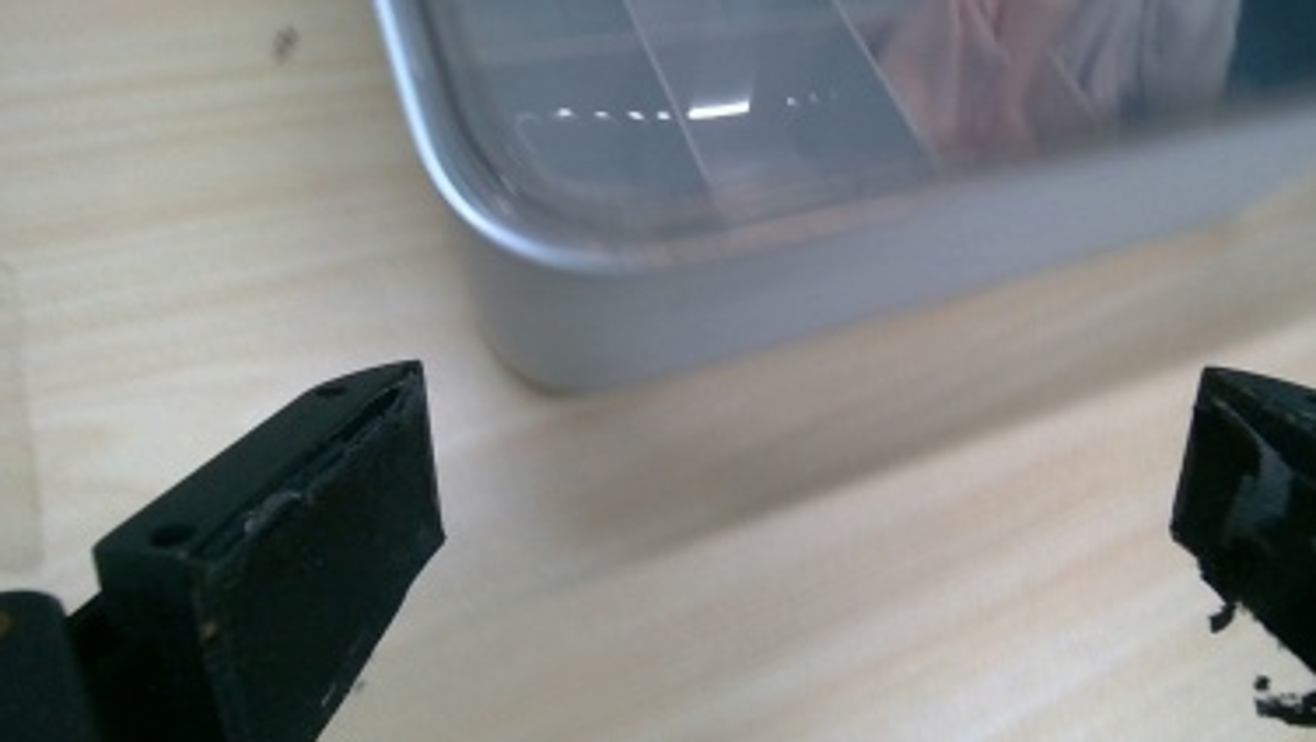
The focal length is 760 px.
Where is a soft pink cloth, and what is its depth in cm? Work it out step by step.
Pixel: (964, 54)
Endpoints: (899, 24), (1046, 70)
Size in the image = sqrt((1046 - 899)^2 + (70 - 24)^2) = 154 px
Physical size: about 4.9 cm
Depth = focal length * physical size / size in the image = 760 * 4.9 / 154 = 24.2 cm
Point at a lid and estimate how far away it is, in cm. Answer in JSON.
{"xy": [705, 82], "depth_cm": 27.2}
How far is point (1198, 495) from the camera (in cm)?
8.8
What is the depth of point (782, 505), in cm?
21.1
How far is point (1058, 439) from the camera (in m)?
0.238
